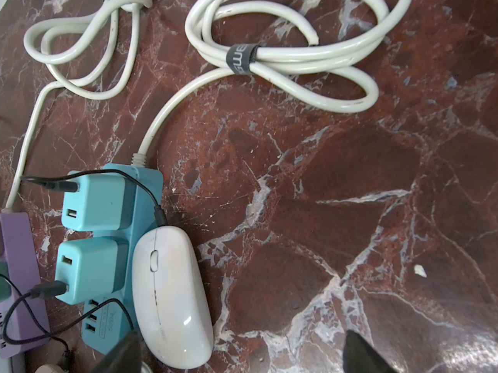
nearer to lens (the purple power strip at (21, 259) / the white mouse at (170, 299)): the white mouse
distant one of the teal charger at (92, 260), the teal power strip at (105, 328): the teal power strip
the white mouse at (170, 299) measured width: 5.9 centimetres
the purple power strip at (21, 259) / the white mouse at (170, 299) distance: 24.8 centimetres
